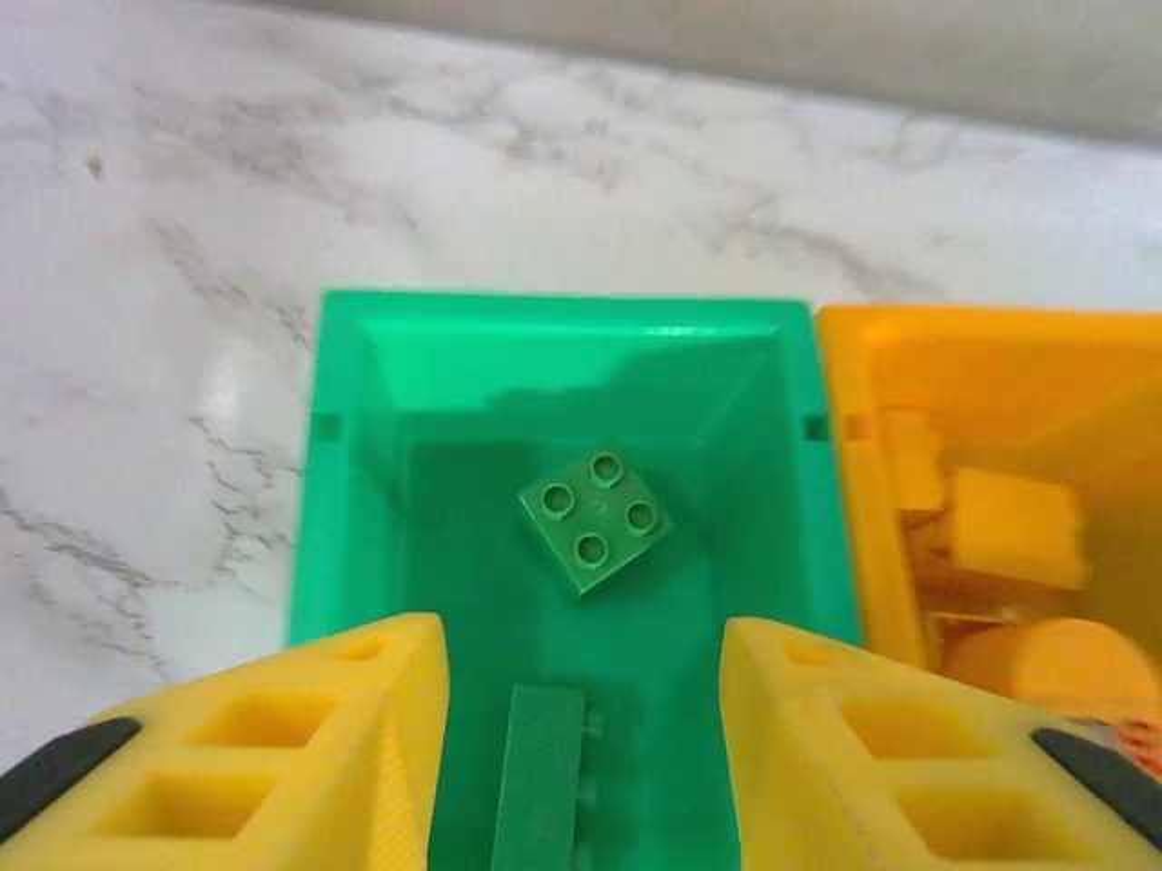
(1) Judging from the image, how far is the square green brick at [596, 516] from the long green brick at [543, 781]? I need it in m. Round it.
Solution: About 0.07 metres apart.
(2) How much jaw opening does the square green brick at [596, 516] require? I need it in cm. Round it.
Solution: Maybe 3 centimetres.
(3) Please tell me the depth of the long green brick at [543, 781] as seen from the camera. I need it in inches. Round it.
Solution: It's 7 inches away.
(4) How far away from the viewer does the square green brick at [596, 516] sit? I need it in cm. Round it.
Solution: Roughly 19 centimetres from the viewpoint.
